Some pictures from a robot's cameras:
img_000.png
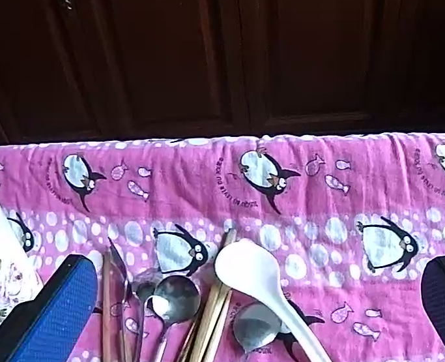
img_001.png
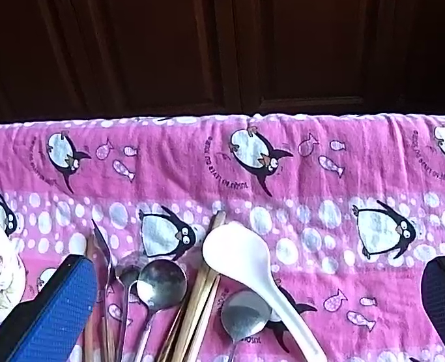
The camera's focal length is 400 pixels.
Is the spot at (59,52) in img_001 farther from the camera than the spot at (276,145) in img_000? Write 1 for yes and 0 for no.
1
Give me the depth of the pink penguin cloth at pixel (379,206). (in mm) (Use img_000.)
349 mm.
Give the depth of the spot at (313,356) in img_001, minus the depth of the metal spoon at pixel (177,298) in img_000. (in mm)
-64 mm.
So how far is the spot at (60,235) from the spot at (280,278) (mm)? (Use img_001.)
211 mm.
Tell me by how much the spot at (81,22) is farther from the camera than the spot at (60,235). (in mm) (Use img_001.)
544 mm.
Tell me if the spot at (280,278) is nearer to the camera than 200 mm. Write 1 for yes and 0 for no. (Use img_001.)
0
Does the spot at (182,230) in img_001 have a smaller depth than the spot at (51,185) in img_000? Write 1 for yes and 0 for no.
1
